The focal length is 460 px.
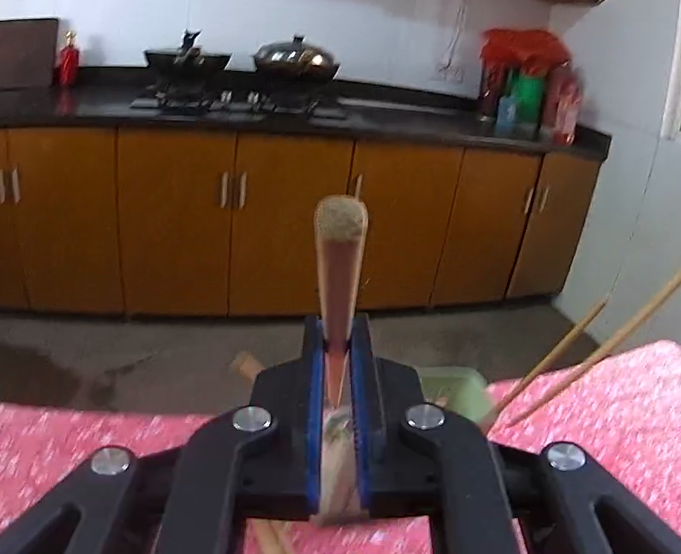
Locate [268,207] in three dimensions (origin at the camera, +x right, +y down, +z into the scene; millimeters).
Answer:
(-237, -226, 1486)

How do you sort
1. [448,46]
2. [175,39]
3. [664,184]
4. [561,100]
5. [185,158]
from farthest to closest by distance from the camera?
[448,46], [561,100], [175,39], [664,184], [185,158]

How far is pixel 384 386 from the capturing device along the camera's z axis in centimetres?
9.4

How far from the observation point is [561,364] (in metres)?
1.70

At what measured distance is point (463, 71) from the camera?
6.617ft

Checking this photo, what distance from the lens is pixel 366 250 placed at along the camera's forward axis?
5.490 feet

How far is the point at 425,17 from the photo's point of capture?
6.038 ft

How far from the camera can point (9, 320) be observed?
1414mm

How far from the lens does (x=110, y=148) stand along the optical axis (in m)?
1.24

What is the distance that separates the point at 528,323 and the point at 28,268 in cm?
206.5

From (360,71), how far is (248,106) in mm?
705

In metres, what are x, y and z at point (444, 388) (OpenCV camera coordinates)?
(0.091, 0.100, 0.389)

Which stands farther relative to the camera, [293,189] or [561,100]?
[561,100]

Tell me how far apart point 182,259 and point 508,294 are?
4.564 feet

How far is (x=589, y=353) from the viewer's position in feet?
5.81

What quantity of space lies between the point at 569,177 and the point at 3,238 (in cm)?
223.6

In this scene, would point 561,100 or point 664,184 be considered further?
point 561,100

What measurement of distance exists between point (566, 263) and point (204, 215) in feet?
5.40

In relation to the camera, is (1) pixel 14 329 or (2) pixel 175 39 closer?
(1) pixel 14 329

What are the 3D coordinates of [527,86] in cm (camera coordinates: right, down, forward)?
(87.9, -86.5, 187.5)

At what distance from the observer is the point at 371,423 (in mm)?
84

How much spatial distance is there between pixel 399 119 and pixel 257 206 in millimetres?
652

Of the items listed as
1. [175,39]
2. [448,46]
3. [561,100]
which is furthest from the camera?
[448,46]
